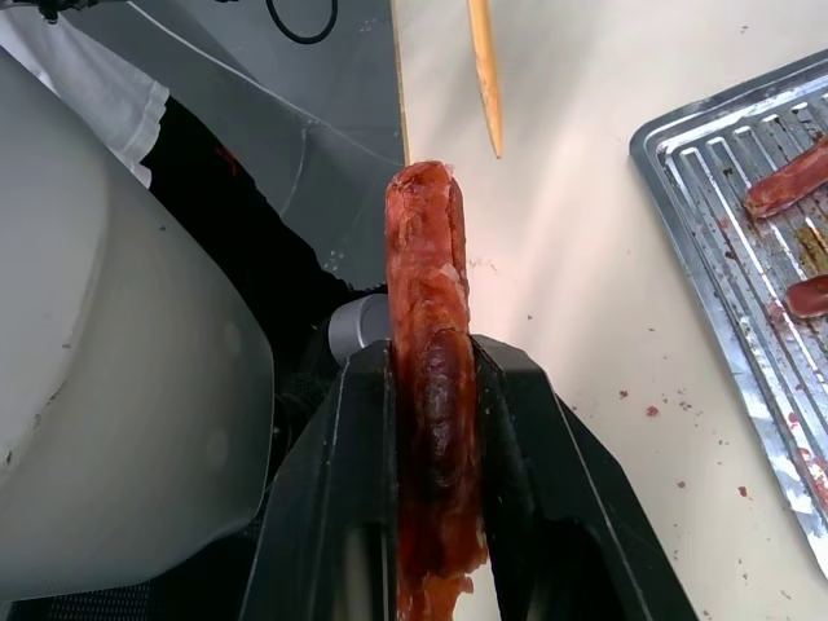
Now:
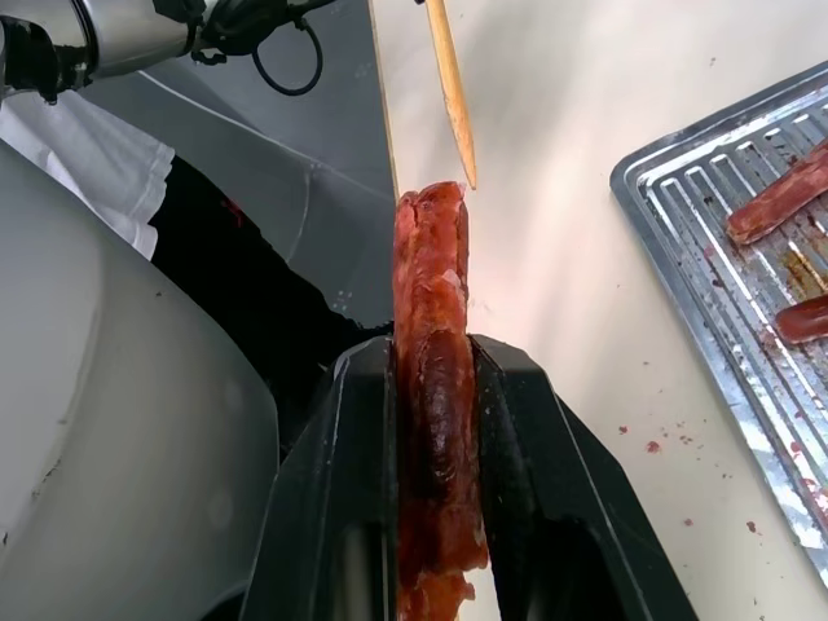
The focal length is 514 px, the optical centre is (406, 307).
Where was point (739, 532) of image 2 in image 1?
[730, 496]
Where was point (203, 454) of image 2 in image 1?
[202, 394]
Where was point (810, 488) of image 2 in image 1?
[804, 457]
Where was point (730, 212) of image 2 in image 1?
[749, 185]
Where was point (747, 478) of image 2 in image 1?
[743, 444]
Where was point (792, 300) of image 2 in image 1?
[803, 276]
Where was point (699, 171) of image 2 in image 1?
[721, 141]
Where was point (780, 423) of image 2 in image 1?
[781, 394]
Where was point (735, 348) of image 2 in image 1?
[742, 320]
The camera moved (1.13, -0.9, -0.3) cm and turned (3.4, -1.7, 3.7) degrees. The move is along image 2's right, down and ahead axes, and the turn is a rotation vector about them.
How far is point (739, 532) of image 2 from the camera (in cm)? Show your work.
Same point in image 1: (730, 496)
Lens distortion: small
Without the rotation = (730, 496) rotated by (-3.4, 1.7, -3.7) degrees = (773, 513)
Shift in x = 773 - 739 = 34 px
Pixels from centre = 773 - 406 = 367 px
Depth = (focal length * move right - pixels from centre * move ahead) / shift = (514 * 1.13 - 367 * (-0.3)) / 34 = (580.82 - (-110.1)) / 34 = 690.92 / 34 = 20.3 cm
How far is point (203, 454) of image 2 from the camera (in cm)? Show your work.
Same point in image 1: (202, 394)
Lens distortion: small
Without the rotation = (202, 394) rotated by (-3.4, 1.7, -3.7) degrees = (224, 437)
Shift in x = 224 - 203 = 21 px
Pixels from centre = 224 - 406 = -182 px
Depth = (focal length * move right - pixels from centre * move ahead) / shift = (514 * 1.13 - (-182) * (-0.3)) / 21 = (580.82 - 54.6) / 21 = 526.22 / 21 = 25.1 cm
